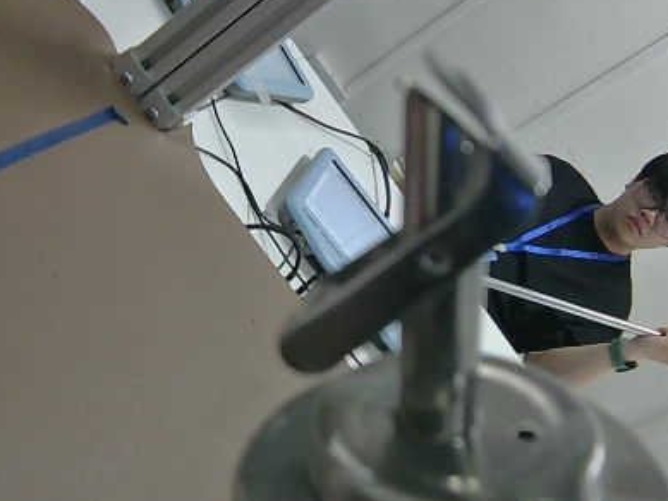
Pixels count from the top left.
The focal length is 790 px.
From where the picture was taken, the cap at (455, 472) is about fifteen centimetres away.
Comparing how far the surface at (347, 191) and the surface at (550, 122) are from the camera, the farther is the surface at (550, 122).
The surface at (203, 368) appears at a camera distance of fifty-two centimetres.
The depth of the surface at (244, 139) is ninety-seven centimetres.
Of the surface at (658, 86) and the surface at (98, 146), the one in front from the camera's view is the surface at (98, 146).
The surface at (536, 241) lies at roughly one hundred seventy-eight centimetres from the camera.
